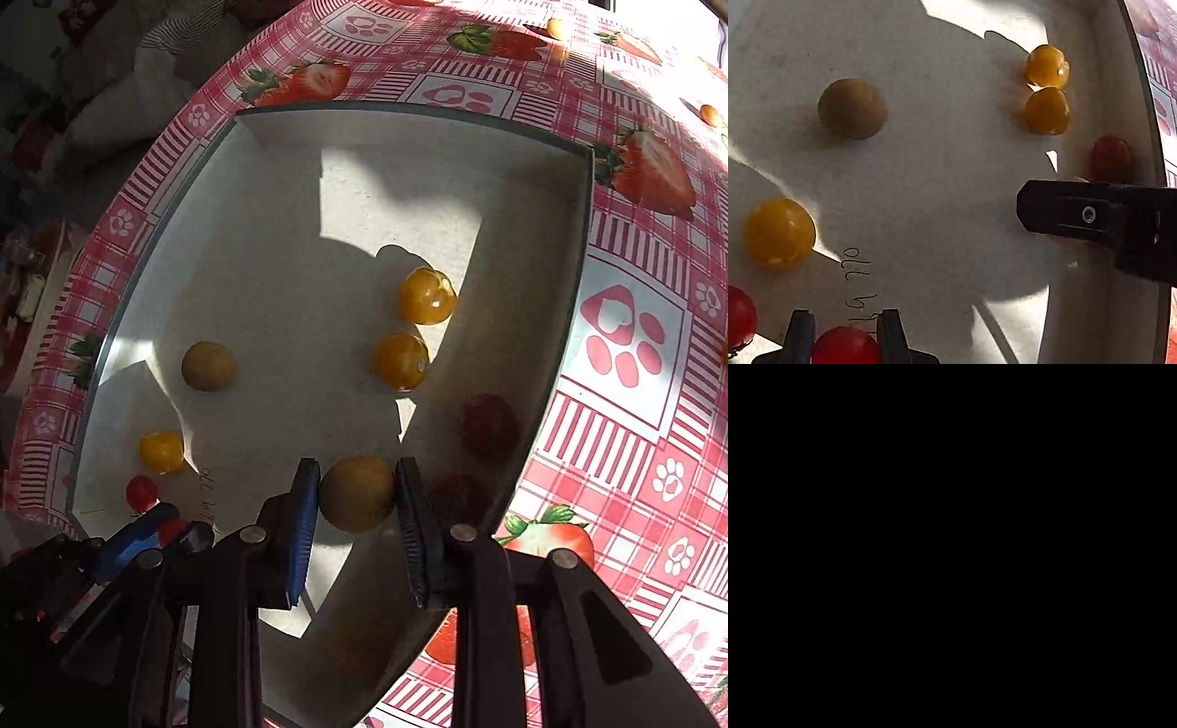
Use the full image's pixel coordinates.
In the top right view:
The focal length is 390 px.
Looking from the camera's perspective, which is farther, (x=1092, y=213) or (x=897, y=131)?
(x=897, y=131)

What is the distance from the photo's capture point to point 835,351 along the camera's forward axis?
0.333 feet

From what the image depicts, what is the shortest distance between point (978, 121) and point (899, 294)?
0.278 ft

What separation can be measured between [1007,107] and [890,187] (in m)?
0.074

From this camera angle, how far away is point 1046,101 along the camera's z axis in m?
0.174

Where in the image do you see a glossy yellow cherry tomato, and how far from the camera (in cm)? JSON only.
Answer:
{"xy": [778, 232], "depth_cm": 10.9}

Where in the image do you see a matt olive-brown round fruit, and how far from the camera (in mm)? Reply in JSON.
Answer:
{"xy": [853, 108], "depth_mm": 134}

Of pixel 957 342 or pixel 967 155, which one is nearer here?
pixel 957 342

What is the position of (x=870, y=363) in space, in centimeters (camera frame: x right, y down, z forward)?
(-2.2, 5.2, 10.3)

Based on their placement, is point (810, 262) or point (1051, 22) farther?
point (1051, 22)

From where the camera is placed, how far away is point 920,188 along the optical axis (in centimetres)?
15.4

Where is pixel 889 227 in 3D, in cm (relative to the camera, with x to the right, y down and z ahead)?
(-2.3, 1.7, 14.3)

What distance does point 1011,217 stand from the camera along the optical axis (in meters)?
0.163

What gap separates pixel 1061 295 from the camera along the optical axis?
158 millimetres

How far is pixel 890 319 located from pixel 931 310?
1.27 inches

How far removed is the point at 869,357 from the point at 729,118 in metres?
0.108

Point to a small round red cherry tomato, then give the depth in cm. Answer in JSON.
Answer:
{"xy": [846, 361], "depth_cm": 10.1}

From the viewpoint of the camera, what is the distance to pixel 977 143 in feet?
0.563

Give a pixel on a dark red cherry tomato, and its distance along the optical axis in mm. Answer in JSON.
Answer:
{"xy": [1111, 158], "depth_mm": 182}

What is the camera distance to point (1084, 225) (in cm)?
12.9

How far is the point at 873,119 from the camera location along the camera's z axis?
140 mm
